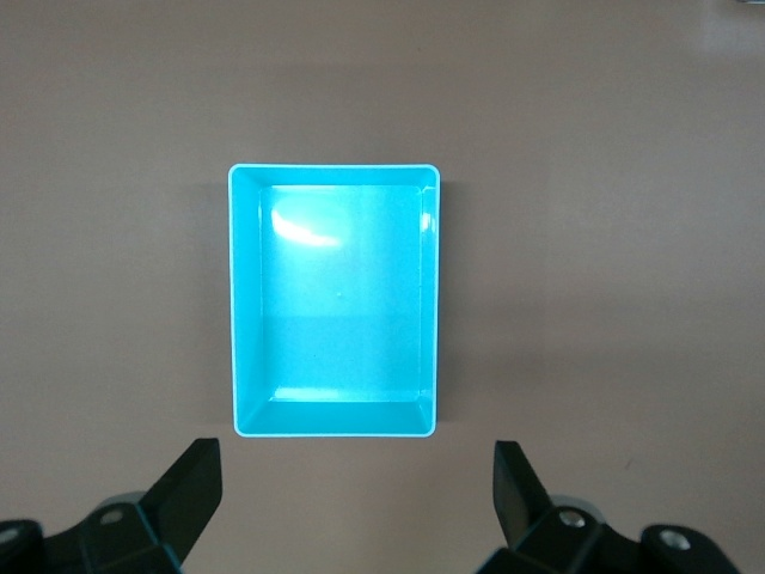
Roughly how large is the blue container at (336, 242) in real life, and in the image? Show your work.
Physical span ≈ 32.5 cm
Edge pixels: (334, 165), (334, 435)
Span in the image = 435 − 165 = 270 px
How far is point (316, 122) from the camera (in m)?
0.619
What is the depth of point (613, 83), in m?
0.623
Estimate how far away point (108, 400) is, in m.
0.646
